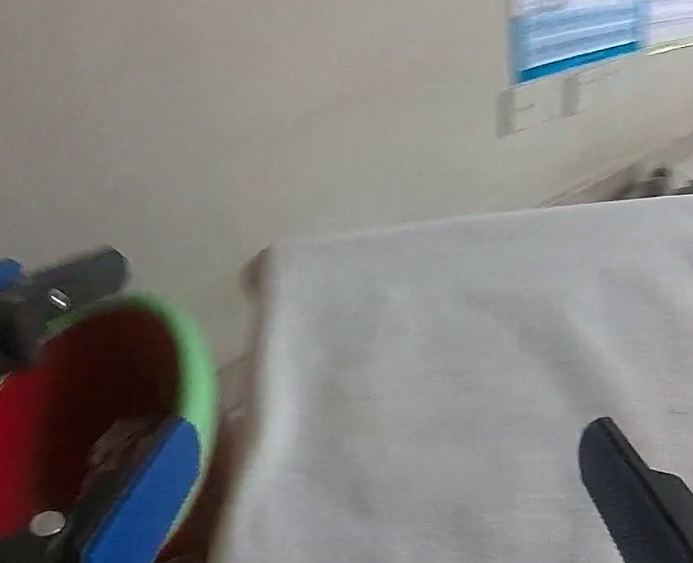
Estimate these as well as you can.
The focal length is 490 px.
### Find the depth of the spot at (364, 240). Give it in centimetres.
39.8 cm

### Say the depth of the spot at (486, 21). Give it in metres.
0.646 m

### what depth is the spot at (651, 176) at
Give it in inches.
39.6 in

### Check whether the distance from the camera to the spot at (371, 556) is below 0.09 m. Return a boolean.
false

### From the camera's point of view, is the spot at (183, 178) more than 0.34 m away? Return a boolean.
true

